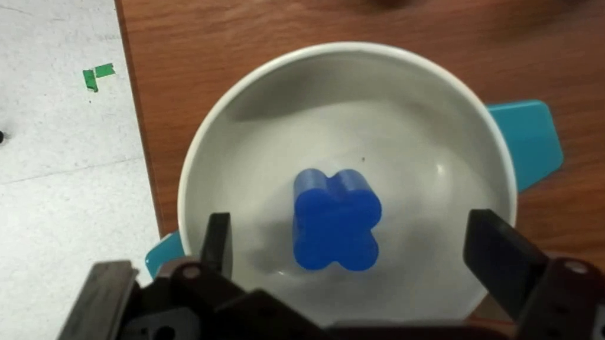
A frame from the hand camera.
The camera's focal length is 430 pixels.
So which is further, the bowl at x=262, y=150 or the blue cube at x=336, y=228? the bowl
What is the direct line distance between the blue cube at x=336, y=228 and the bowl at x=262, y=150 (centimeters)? 5.8 cm
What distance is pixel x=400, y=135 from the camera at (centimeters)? 20.8 cm
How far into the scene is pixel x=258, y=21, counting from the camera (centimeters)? 20.9 cm
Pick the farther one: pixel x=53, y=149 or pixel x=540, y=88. pixel x=53, y=149
